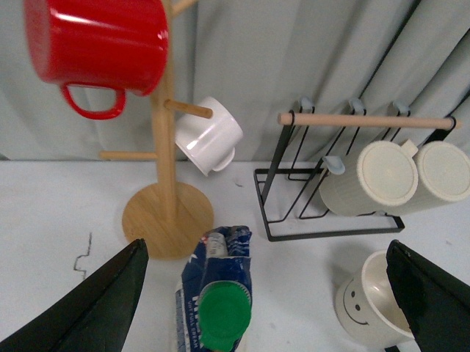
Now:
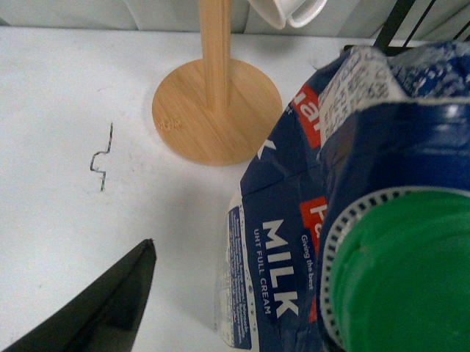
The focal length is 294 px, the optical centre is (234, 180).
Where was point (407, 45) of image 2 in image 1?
[294, 166]
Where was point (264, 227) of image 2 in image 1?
[193, 300]
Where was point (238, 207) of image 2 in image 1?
[180, 290]
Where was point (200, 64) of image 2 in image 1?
[157, 188]
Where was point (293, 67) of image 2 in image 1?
[221, 185]
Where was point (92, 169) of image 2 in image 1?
[75, 269]
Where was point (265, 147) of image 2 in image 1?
[192, 257]
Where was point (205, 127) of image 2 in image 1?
[160, 233]
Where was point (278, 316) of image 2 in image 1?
[201, 347]
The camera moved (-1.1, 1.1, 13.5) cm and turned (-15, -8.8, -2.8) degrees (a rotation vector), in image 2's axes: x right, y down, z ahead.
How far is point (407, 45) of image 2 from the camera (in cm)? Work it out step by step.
Same point in image 1: (294, 166)
Lens distortion: small
With the camera's turn undone = (294, 166) rotated by (15, 8.8, 2.8) degrees = (350, 88)
Parallax in x = 350 − 407 = -57 px
Pixels from centre = 350 − 234 = 116 px
Depth = (focal length × move right − pixels from centre × move ahead) ÷ parallax = (294 × (-1.1) − 116 × 13.5) ÷ (-57) = (-323.4 − 1566) ÷ (-57) = -1889.4 ÷ (-57) = 33.1 cm
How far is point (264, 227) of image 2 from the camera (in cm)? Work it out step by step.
Same point in image 1: (193, 300)
Lens distortion: small
With the camera's turn undone = (193, 300) rotated by (15, 8.8, 2.8) degrees = (236, 215)
Parallax in x = 236 − 264 = -28 px
Pixels from centre = 236 − 234 = 2 px
Depth = (focal length × move right − pixels from centre × move ahead) ÷ parallax = (294 × (-1.1) − 2 × 13.5) ÷ (-28) = (-323.4 − 27) ÷ (-28) = -350.4 ÷ (-28) = 12.5 cm
